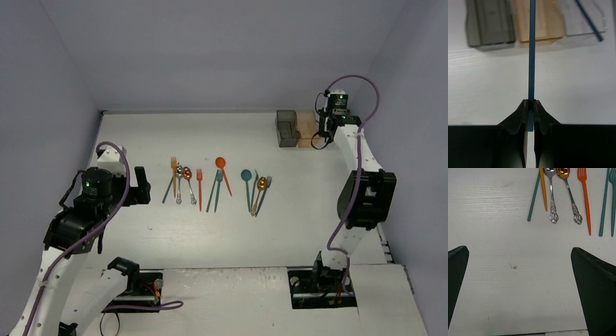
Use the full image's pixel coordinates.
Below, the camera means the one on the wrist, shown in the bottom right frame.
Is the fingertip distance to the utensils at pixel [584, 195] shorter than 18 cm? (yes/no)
No

